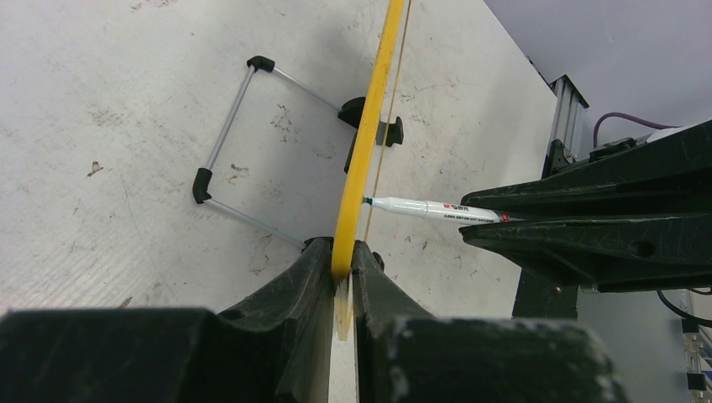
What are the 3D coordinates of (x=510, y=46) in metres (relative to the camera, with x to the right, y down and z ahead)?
(0.288, -0.293, 0.662)

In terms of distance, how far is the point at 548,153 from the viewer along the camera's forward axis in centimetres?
63.2

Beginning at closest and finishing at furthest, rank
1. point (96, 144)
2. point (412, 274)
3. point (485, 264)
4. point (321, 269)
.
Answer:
point (321, 269) → point (96, 144) → point (412, 274) → point (485, 264)

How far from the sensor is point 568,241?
178 mm

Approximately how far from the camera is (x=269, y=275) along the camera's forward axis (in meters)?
0.285

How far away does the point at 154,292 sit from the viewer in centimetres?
23.7

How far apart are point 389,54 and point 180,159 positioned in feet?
0.667

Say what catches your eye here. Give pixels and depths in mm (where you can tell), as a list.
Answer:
- marker [428,208]: 184 mm
- wire stand [230,119]

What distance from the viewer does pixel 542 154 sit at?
2.012 feet

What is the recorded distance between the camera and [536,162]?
592 millimetres

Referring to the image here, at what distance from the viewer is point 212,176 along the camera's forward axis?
28.0 centimetres

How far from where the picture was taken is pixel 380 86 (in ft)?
0.395

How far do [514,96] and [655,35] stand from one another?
11.48 inches

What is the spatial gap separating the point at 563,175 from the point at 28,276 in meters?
0.301

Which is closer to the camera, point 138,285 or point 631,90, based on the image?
point 138,285

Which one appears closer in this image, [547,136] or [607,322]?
[607,322]

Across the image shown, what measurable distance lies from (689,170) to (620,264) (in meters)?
0.056

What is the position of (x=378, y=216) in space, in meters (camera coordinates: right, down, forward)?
(0.024, 0.010, 0.365)
